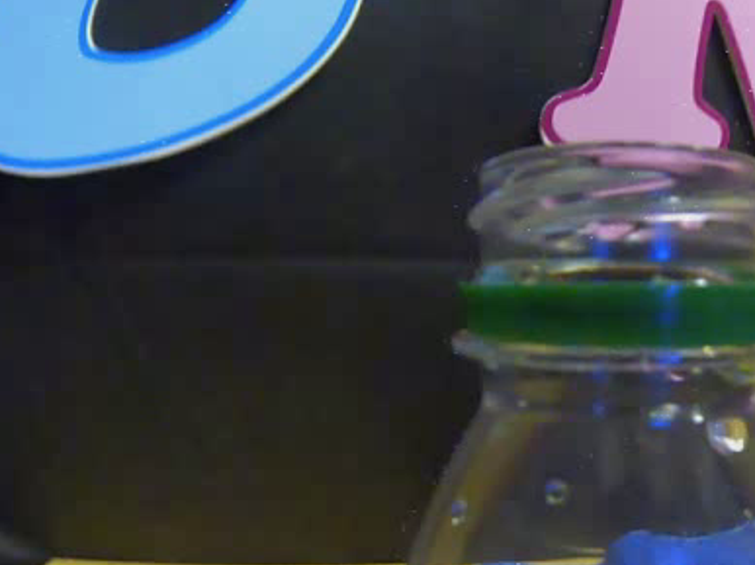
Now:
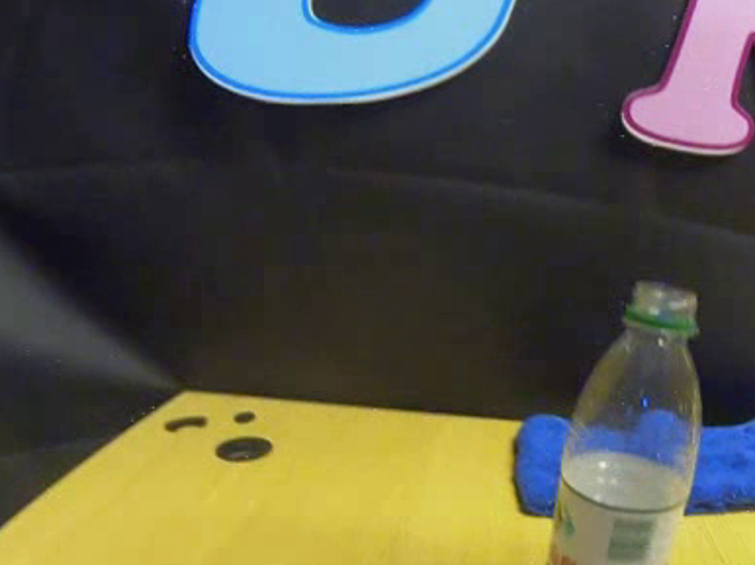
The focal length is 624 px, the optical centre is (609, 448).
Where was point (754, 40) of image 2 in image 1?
[714, 11]
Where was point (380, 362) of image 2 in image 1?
[261, 514]
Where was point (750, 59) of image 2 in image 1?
[712, 38]
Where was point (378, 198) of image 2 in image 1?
[212, 289]
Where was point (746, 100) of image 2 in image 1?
[714, 95]
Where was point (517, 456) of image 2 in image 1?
out of view
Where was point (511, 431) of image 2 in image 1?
out of view
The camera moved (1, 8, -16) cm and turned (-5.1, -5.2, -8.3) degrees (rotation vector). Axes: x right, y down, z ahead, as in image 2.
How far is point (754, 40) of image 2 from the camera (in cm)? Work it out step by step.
Match in image 1: (714, 11)
Lens distortion: too large to triangulate
Depth by eye ≈ 42.2 cm
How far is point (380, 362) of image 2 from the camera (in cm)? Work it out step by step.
Match in image 1: (261, 514)
Lens distortion: too large to triangulate
Depth by eye ≈ 57.8 cm
